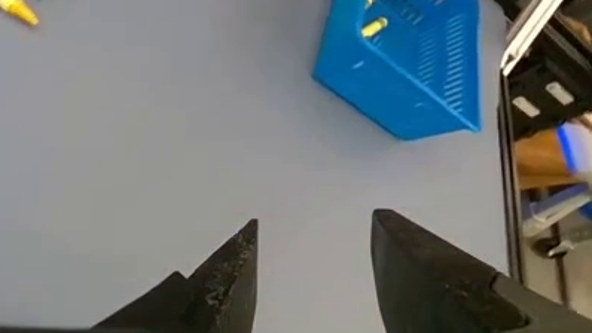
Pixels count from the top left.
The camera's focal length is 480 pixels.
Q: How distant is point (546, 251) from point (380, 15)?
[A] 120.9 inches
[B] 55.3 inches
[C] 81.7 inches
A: C
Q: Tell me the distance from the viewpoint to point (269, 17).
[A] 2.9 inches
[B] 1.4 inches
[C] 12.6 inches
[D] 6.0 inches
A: C
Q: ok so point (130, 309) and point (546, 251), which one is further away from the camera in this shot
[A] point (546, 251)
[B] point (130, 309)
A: A
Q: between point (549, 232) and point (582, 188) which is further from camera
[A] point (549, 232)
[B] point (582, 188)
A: A
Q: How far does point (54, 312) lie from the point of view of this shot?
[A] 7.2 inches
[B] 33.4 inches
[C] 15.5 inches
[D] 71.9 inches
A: A
